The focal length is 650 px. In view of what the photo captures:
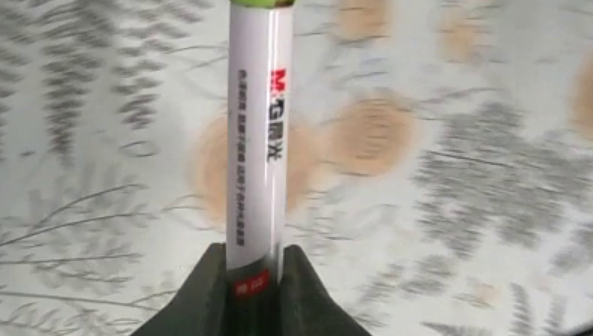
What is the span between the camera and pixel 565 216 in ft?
0.87

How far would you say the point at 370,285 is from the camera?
234 millimetres

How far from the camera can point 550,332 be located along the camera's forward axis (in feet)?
0.93

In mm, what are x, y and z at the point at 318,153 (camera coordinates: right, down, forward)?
(7, -4, 207)

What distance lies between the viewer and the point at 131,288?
0.639 feet

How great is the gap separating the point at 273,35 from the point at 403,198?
138 mm

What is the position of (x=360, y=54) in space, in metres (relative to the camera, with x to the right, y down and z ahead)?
(0.019, -0.035, 0.201)

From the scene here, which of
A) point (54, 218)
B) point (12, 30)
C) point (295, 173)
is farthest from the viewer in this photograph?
point (295, 173)

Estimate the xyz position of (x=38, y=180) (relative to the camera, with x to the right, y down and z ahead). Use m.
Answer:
(-0.071, 0.003, 0.173)

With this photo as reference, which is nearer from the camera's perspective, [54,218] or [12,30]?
[12,30]

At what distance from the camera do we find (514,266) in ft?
0.86

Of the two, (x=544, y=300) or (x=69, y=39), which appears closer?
(x=69, y=39)

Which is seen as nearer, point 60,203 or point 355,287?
point 60,203

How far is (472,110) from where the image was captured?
0.23 meters

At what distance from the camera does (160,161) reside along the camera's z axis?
0.19m

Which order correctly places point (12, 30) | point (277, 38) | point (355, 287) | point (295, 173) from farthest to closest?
point (355, 287) > point (295, 173) > point (12, 30) > point (277, 38)

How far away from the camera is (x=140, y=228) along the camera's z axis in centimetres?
18.9

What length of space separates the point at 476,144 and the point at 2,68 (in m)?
0.16

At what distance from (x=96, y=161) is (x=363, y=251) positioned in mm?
98

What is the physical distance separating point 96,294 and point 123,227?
23mm

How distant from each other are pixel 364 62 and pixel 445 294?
101 millimetres

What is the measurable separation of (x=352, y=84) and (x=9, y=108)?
0.330 ft

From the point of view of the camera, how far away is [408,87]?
0.21 meters
